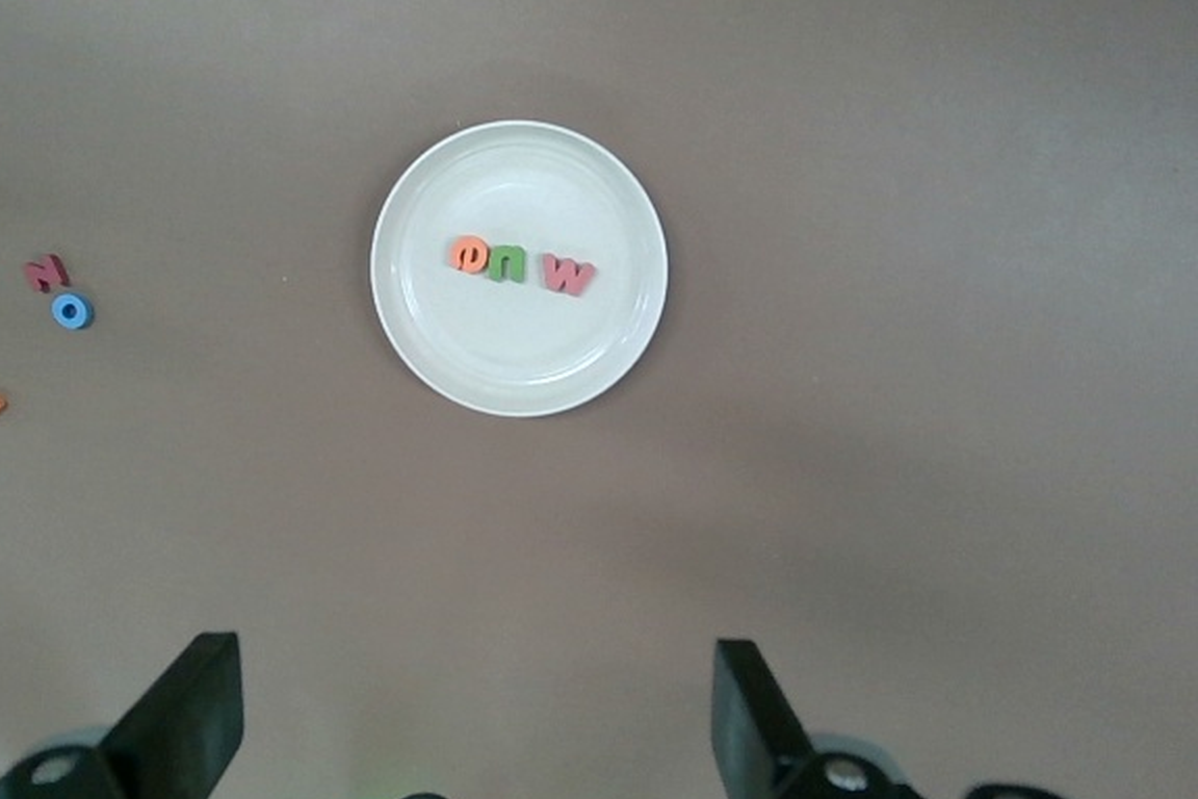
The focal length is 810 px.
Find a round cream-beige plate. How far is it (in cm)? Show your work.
Position in the image: (510, 350)
Edges: (371, 269), (668, 269)
Size in pixels = 668 - 371 = 297 px
True size: about 20.0 cm
Depth = focal length * true size / size in pixels = 810 * 20.0 / 297 = 54.5 cm
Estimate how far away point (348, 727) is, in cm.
65.7
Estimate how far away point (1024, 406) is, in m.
0.574
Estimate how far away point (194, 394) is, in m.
0.595
